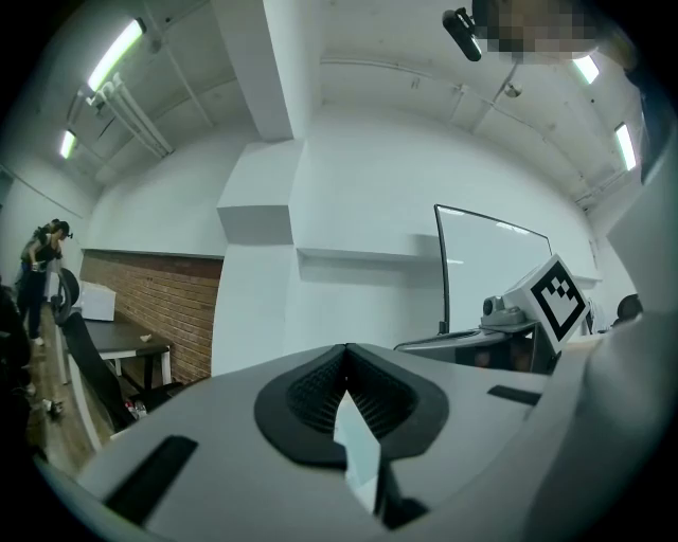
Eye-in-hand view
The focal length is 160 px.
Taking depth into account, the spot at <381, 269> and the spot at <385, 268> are 2.1 cm apart.
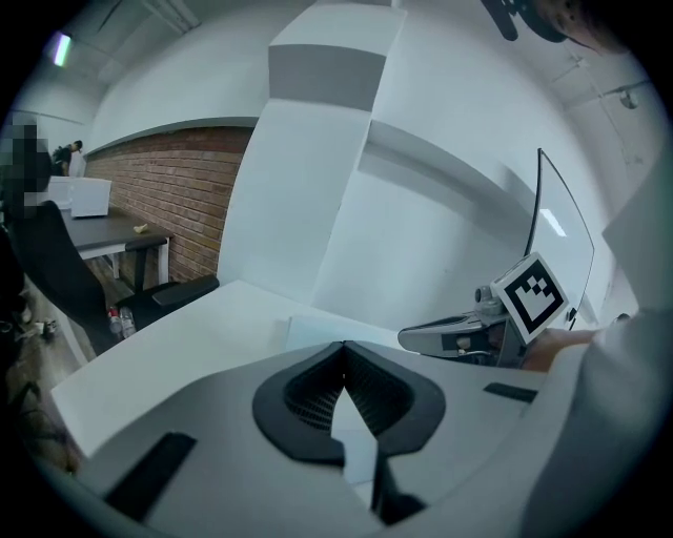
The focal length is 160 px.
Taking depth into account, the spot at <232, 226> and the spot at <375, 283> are 64.7 cm apart.
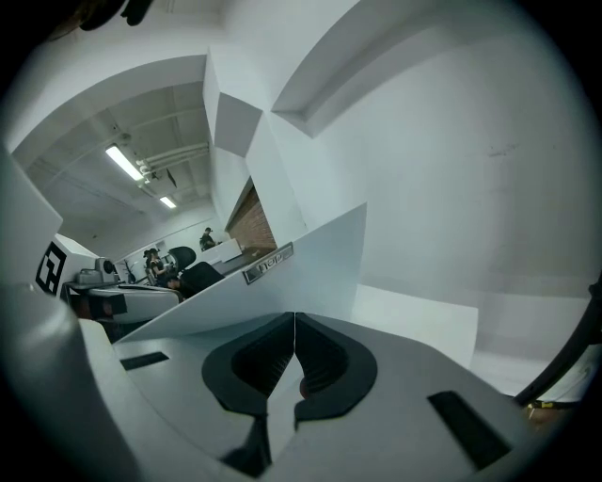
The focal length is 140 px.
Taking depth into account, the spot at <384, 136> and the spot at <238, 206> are 192.7 cm apart.
